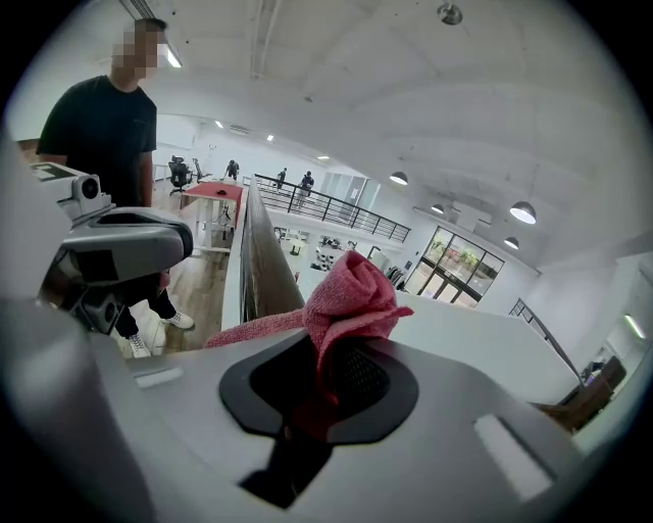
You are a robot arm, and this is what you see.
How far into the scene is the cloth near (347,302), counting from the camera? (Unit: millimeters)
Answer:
Roughly 89 mm from the viewpoint.
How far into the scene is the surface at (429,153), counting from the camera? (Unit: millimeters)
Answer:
Roughly 3127 mm from the viewpoint.
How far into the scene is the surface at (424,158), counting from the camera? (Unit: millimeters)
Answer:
Roughly 3430 mm from the viewpoint.
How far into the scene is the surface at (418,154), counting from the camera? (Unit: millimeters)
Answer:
Roughly 3404 mm from the viewpoint.
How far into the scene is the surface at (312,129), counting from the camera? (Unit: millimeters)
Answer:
Roughly 3266 mm from the viewpoint.
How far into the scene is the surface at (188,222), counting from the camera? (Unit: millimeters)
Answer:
Roughly 2029 mm from the viewpoint.
